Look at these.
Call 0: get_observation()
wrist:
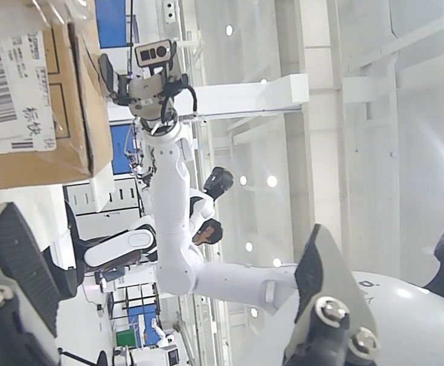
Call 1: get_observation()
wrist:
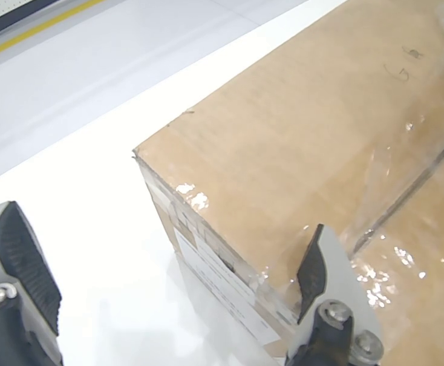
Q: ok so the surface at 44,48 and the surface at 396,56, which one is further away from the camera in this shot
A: the surface at 44,48
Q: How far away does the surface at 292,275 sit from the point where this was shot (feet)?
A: 0.4 ft
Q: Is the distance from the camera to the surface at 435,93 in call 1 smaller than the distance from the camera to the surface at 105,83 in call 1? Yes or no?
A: yes
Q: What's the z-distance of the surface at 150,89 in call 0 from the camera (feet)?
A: 1.5 ft
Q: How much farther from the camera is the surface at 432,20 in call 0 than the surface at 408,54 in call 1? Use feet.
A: 14.0 ft
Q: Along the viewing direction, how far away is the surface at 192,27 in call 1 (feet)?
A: 5.6 ft
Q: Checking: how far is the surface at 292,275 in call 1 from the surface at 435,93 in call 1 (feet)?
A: 0.5 ft
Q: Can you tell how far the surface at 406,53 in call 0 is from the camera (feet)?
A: 16.4 ft
